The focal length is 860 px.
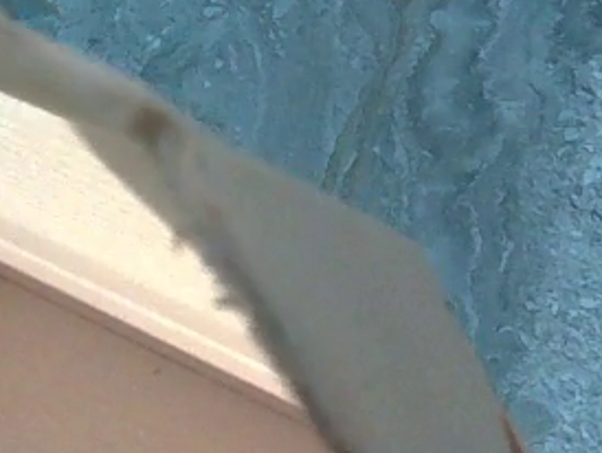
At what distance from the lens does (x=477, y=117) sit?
0.226 meters

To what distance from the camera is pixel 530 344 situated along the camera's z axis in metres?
0.200

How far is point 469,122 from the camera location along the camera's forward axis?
0.226 m

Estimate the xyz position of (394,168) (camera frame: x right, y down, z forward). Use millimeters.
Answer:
(25, -15, 226)

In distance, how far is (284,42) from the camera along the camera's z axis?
25.0 centimetres

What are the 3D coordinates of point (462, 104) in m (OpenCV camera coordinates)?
(0.043, -0.033, 0.228)

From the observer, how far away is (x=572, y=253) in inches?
8.08

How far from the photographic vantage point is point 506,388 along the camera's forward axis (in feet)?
0.645

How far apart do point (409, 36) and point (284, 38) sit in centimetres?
3.6

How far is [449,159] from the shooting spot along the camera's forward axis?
22.3 cm

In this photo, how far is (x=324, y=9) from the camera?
0.822ft

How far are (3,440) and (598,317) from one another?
14.9 centimetres

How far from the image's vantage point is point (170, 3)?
265mm

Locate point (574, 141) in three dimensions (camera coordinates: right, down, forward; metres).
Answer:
(0.071, -0.022, 0.216)

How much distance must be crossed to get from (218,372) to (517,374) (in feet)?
0.233

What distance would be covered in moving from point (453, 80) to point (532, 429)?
9.6 centimetres

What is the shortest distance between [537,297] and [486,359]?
2.0 cm

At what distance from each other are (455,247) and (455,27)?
6.5cm
